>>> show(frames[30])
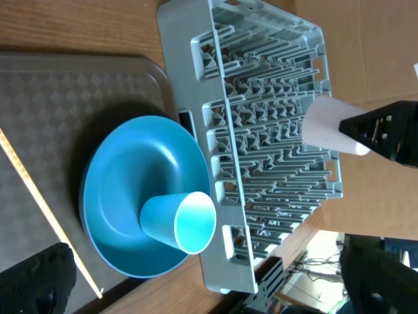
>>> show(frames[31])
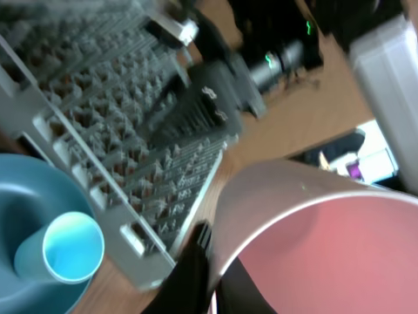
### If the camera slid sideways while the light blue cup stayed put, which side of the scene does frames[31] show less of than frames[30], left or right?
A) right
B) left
B

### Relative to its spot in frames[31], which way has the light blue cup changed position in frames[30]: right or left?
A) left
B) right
B

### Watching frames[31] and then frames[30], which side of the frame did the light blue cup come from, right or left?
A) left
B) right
A

